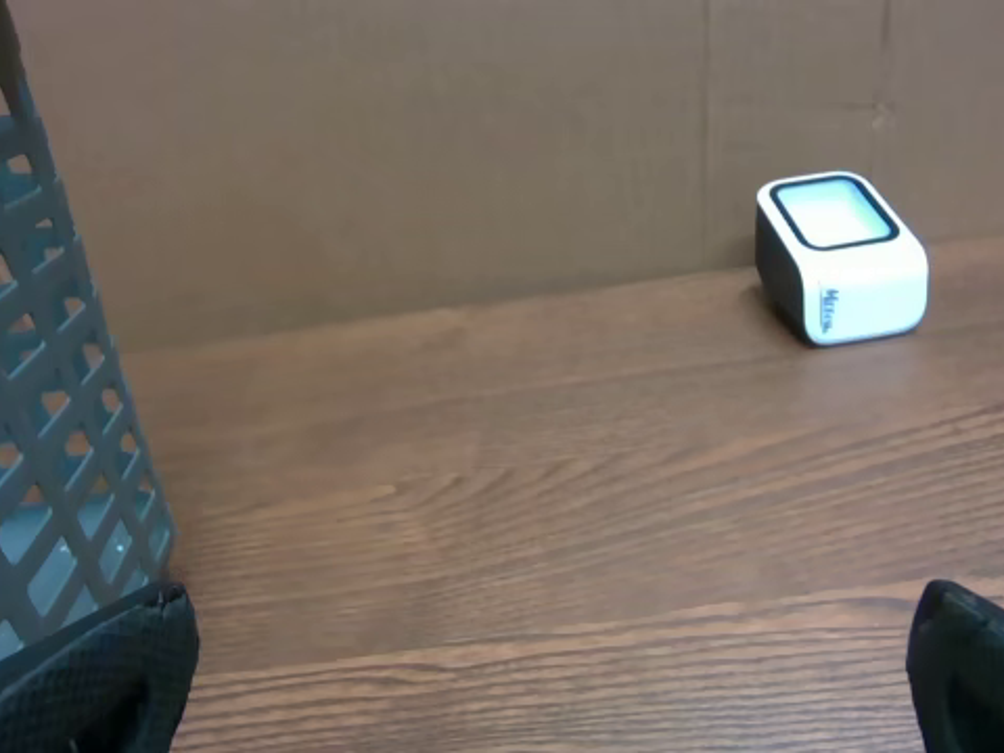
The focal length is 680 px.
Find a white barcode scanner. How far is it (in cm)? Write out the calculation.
Pixel: (841, 258)
Edge pixels: (759, 269), (920, 244)
Size in pixels = √((920 − 759)² + (269 − 244)²) = 163 px
Actual size ≈ 11.3 cm
Depth = focal length × actual size ÷ size in pixels = 680 × 11.3 ÷ 163 = 47.1 cm
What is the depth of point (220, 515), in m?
0.402
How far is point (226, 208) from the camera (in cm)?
59.6
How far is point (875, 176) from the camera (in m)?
0.600
